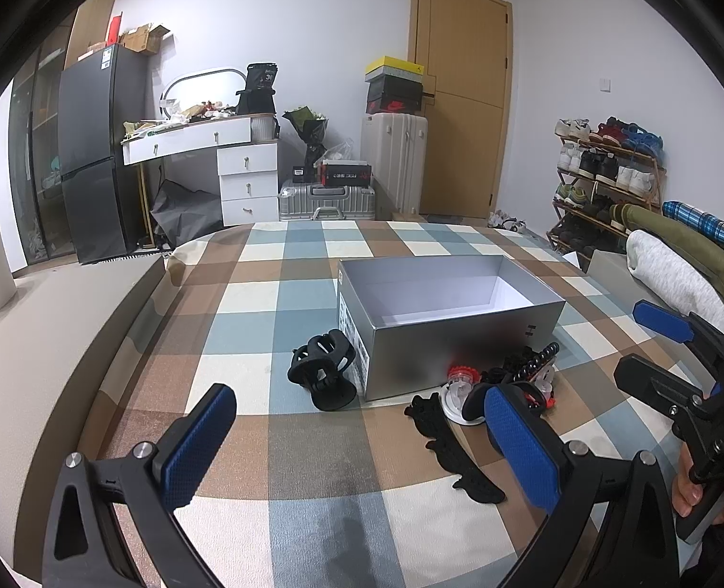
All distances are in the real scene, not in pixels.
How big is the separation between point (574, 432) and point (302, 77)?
2.116 metres

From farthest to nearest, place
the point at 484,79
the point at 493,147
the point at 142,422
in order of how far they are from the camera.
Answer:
the point at 493,147 > the point at 484,79 > the point at 142,422

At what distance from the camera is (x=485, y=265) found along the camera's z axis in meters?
0.289

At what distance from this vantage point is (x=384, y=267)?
0.264 metres

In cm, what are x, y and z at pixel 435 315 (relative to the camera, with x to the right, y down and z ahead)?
(7.5, 2.1, 29.3)

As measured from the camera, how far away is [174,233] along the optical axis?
147.8 centimetres

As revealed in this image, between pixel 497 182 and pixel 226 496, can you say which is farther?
pixel 497 182

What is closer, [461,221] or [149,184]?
[149,184]

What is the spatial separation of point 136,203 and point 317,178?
1223 millimetres

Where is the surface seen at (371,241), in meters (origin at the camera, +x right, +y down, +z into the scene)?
(0.015, -0.084, 0.469)

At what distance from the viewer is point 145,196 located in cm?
133.5

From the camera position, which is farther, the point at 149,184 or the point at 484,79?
the point at 484,79

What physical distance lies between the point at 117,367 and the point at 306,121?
173.3cm

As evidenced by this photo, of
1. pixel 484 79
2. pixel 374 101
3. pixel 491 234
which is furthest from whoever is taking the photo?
pixel 484 79

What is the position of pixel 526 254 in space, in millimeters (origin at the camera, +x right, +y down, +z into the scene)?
(313, -77, 492)

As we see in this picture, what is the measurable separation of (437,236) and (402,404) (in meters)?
0.390

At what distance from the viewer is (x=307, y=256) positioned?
404 mm

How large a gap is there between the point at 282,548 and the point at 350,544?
3.5cm

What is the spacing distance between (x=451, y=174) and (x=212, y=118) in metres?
1.733

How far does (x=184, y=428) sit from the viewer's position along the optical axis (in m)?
0.070

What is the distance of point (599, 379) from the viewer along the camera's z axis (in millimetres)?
213

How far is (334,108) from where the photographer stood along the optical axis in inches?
65.60

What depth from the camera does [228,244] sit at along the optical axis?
1.396ft
